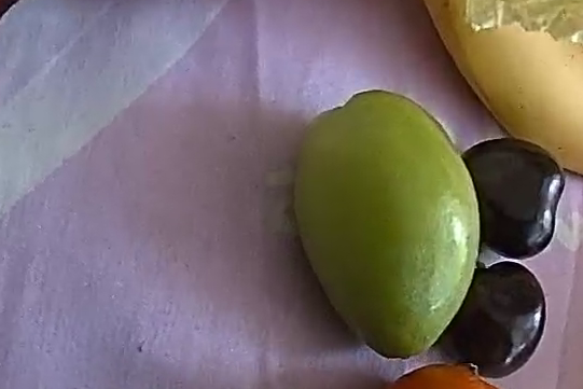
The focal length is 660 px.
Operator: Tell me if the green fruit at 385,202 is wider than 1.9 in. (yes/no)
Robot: No.
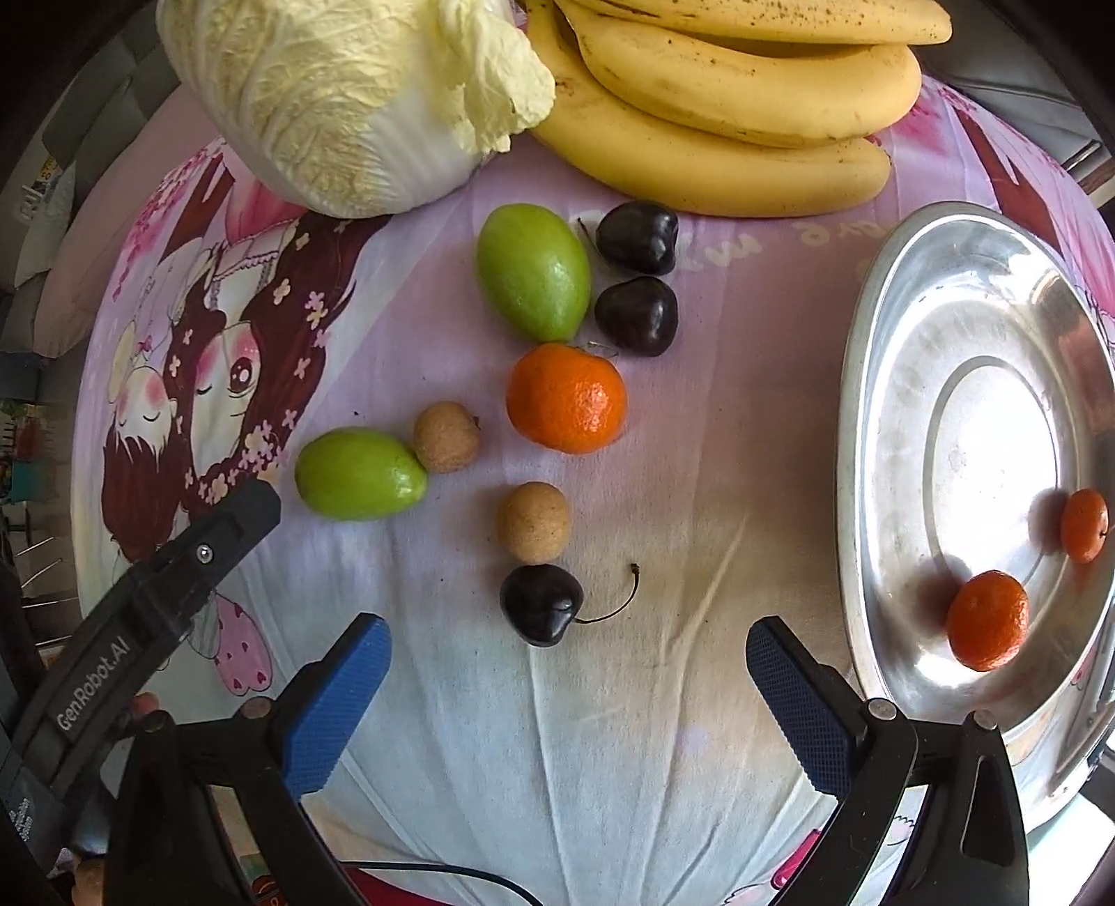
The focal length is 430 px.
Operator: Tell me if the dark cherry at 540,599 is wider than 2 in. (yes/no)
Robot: No.
